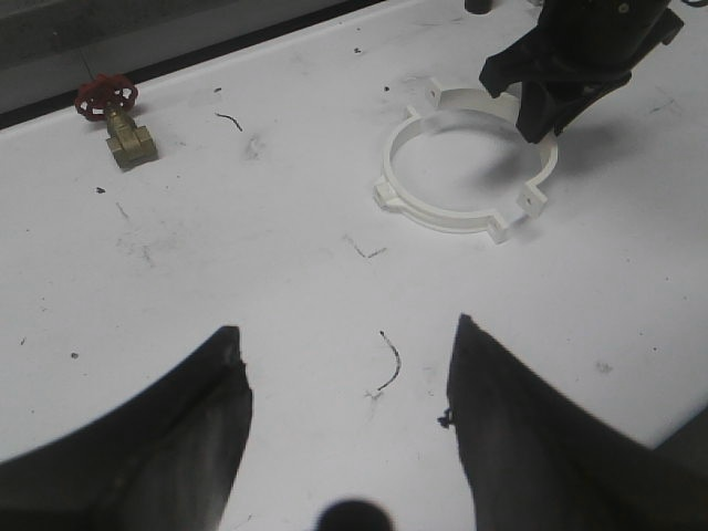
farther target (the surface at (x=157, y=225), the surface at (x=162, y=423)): the surface at (x=157, y=225)
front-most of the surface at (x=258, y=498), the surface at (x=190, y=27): the surface at (x=258, y=498)
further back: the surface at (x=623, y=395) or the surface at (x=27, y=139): the surface at (x=27, y=139)
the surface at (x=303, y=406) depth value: 0.344 meters
